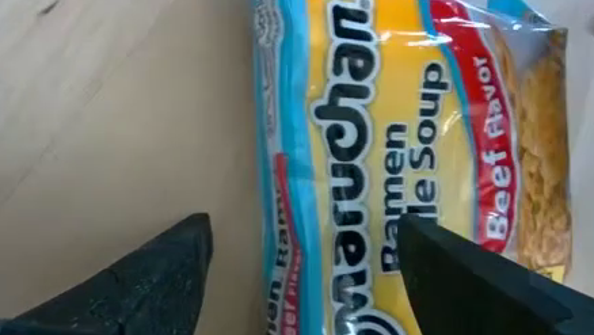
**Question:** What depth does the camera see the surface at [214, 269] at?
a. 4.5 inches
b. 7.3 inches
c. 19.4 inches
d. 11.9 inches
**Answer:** a.

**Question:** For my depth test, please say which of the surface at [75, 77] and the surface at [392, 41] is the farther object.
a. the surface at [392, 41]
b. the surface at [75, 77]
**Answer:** a.

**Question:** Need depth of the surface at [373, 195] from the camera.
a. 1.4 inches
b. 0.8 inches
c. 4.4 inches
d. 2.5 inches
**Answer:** c.

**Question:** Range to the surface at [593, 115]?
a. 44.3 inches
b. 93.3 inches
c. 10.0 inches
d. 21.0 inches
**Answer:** c.

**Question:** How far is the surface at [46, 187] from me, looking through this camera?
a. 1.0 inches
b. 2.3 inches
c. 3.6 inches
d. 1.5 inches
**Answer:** c.

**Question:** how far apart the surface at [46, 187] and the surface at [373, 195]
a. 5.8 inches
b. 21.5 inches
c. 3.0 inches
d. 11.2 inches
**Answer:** c.

